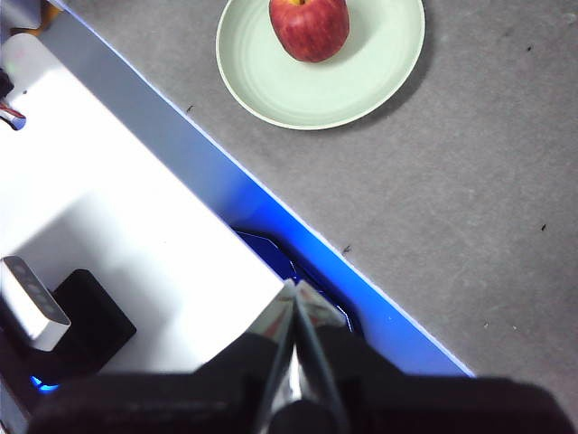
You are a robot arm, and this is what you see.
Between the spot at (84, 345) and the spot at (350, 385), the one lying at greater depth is the spot at (84, 345).
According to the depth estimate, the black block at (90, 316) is 38.5 centimeters from the camera.
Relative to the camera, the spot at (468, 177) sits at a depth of 36.1 centimeters.
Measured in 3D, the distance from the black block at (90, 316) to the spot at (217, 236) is 14.0 centimeters.
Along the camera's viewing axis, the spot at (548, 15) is 37.8 centimeters out.
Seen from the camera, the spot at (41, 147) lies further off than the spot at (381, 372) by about 36.4 centimeters.
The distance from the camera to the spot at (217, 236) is 38.9 centimeters.
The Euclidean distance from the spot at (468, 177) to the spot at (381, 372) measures 31.8 centimeters.
